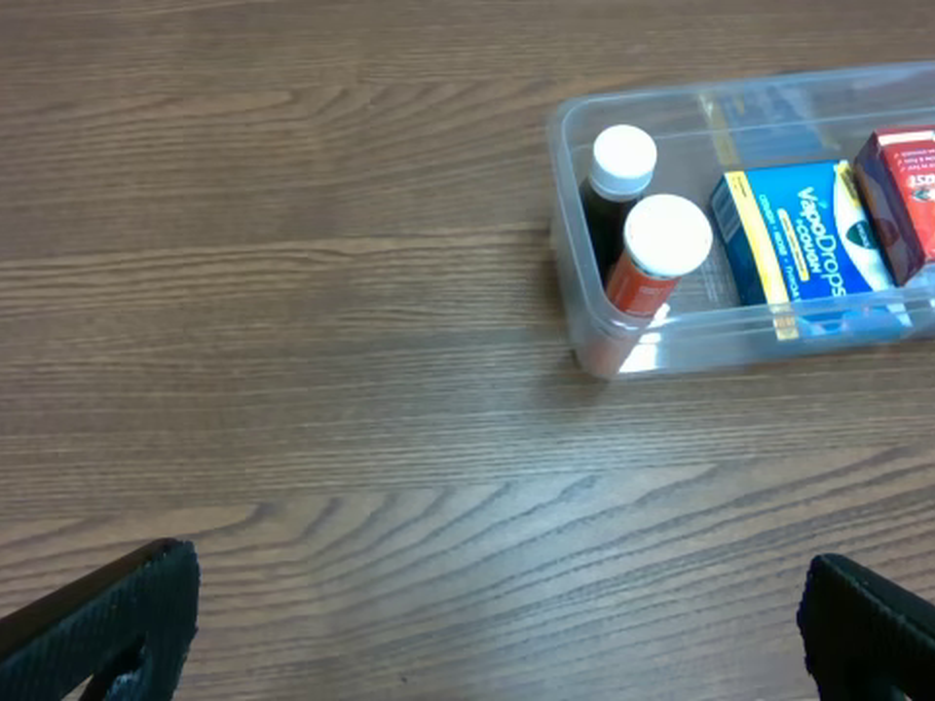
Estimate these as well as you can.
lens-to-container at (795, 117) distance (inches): 14
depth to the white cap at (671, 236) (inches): 10
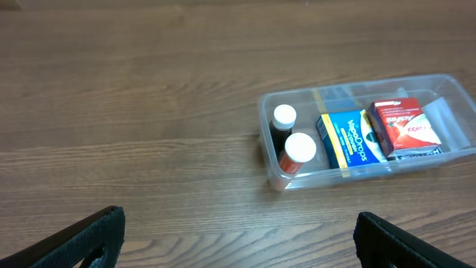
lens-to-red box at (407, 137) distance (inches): 14
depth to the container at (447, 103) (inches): 15
